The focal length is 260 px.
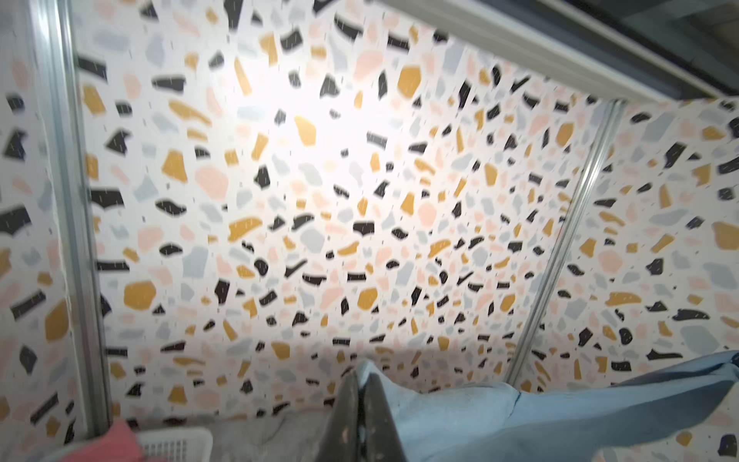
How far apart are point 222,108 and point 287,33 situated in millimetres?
176

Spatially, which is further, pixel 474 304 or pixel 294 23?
pixel 474 304

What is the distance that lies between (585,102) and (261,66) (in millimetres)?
844

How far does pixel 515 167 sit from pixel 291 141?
0.60 meters

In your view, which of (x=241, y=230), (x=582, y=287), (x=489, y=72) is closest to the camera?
(x=241, y=230)

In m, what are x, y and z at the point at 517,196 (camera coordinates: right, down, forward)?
(0.443, -0.121, 0.755)

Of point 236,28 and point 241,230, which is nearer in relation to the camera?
point 236,28

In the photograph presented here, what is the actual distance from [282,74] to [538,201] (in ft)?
2.49

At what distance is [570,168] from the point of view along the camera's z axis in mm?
777

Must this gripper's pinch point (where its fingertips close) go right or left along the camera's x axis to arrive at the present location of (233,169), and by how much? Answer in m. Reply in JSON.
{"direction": "left", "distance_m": 0.260}

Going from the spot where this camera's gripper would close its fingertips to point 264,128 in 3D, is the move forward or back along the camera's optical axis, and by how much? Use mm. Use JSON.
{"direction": "forward", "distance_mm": 416}

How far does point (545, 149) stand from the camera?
0.74m

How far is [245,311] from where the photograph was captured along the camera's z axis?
60.7 cm

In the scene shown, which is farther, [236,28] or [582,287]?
[582,287]

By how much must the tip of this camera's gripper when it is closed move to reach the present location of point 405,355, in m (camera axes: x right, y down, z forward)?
(0.126, 0.280, 0.711)

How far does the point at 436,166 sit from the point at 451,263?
26.6cm

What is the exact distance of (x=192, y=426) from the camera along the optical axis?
63.9cm

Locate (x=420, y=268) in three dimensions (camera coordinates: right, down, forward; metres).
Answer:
(0.156, 0.072, 0.729)

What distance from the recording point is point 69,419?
0.49 meters

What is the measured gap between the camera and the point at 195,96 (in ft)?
1.51

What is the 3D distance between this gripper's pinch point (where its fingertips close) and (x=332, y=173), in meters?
0.53

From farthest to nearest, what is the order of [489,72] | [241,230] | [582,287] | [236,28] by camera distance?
[582,287] → [489,72] → [241,230] → [236,28]

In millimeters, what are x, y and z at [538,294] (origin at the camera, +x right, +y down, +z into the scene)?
(593, 170, 890)

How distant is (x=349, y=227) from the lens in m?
0.63

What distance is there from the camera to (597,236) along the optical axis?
30.41 inches

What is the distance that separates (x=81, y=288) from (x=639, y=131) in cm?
131.6

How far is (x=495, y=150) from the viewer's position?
0.69 m
